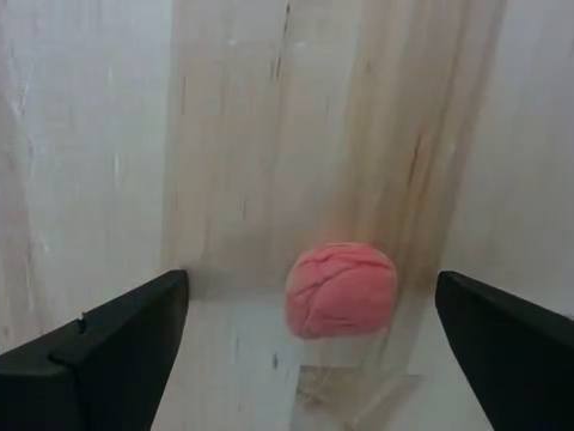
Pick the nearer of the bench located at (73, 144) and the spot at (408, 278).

The bench located at (73, 144), by the look of it.

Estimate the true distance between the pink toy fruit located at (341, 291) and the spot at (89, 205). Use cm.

8.1 cm

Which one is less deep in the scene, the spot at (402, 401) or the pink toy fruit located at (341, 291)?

The nearer one is the pink toy fruit located at (341, 291).

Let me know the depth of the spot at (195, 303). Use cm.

The camera is 12.9 cm from the spot at (195, 303).

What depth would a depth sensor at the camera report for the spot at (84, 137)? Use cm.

Somewhere near 11.0 cm.

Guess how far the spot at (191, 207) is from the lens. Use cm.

About 12.0 cm from the camera.

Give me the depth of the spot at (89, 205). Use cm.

Estimated at 11.6 cm.

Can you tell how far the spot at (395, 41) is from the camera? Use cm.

11.3 cm, roughly.

